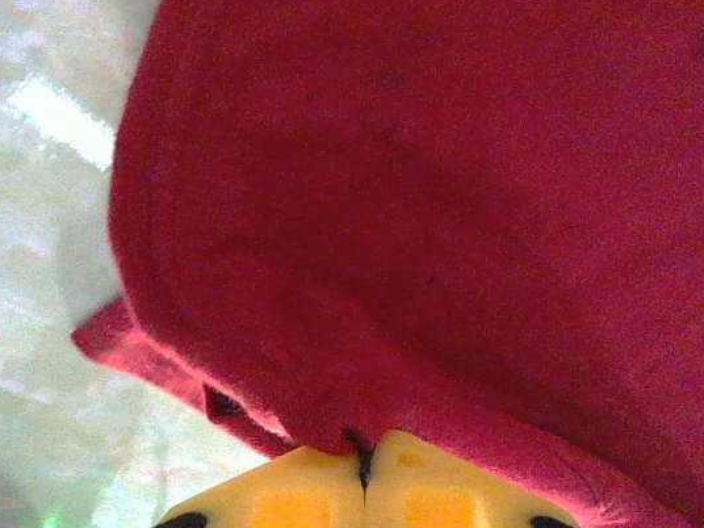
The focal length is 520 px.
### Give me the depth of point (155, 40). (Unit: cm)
12.3

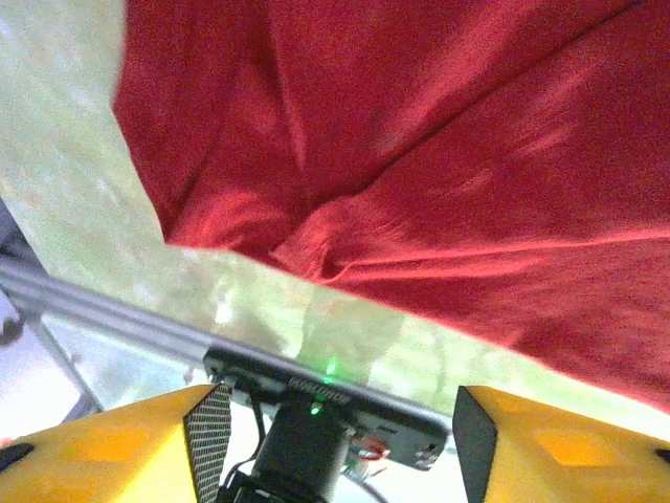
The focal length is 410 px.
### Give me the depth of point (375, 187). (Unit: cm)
16.1

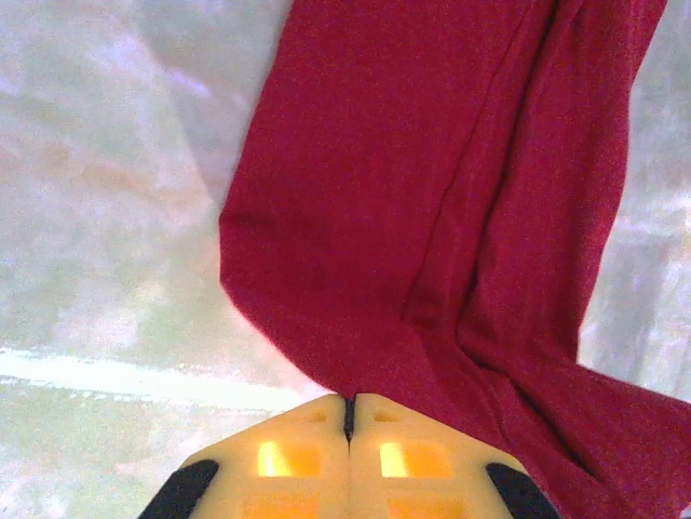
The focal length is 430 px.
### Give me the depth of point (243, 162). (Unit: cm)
17.3

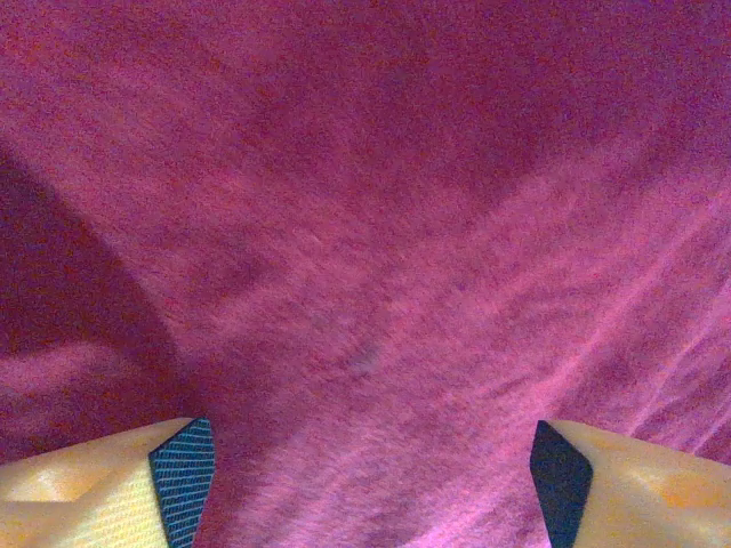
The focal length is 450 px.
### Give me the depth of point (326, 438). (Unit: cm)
11.6

